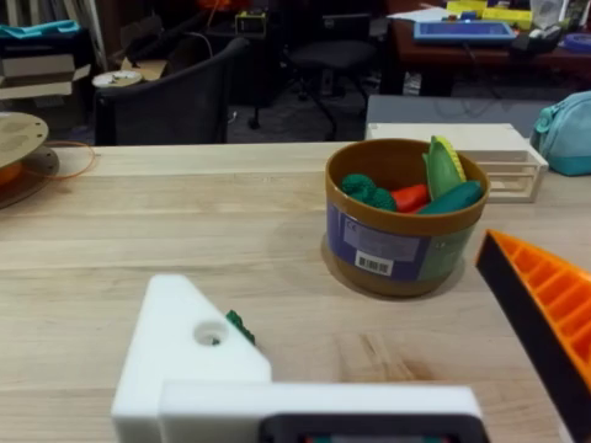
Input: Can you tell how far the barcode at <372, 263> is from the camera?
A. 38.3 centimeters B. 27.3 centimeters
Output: A
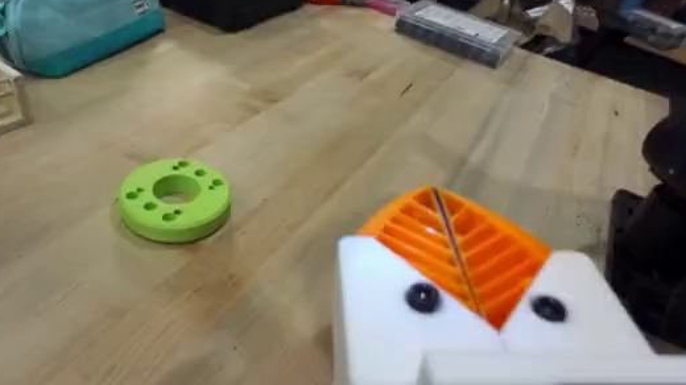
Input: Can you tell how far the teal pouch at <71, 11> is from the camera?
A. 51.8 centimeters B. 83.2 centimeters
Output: A
